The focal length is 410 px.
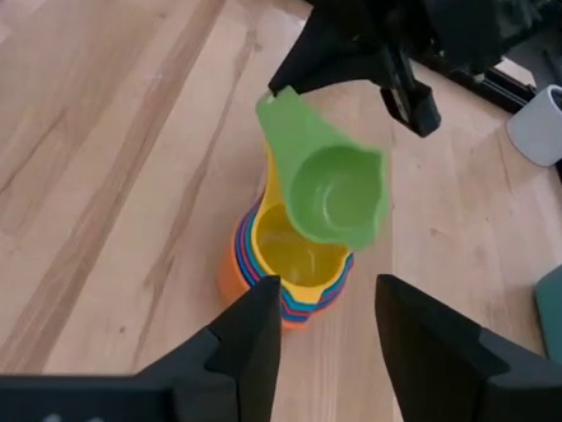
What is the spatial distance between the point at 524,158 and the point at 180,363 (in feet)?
2.094

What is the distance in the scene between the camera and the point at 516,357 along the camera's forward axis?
0.062 meters

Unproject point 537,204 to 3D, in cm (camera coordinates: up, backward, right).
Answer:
(0.8, -52.7, 33.3)

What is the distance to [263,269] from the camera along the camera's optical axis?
0.240 m

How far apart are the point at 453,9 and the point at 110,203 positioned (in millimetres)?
247

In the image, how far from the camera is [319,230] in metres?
0.234

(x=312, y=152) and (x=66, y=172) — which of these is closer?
(x=312, y=152)

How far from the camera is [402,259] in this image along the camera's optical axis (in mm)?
380

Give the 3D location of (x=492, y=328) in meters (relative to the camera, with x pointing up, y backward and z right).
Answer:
(-0.110, -0.380, 0.199)

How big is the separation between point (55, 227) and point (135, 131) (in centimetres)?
10.5

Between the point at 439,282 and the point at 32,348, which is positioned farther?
the point at 439,282

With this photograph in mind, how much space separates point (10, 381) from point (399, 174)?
1.449 ft

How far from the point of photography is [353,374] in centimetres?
29.8

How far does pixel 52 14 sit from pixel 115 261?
0.811 feet

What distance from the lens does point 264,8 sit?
51.2 centimetres

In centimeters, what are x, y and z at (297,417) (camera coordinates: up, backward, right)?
(-13.5, -26.5, 1.1)

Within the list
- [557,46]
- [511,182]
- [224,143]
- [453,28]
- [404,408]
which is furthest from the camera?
[557,46]

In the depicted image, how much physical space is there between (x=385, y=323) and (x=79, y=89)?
0.330 m

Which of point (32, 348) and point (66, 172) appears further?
point (66, 172)

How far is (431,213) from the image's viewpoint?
433mm

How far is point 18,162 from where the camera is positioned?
283 mm

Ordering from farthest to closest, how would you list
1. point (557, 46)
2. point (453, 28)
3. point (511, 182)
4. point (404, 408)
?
point (557, 46)
point (511, 182)
point (453, 28)
point (404, 408)

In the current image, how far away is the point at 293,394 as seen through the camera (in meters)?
0.272
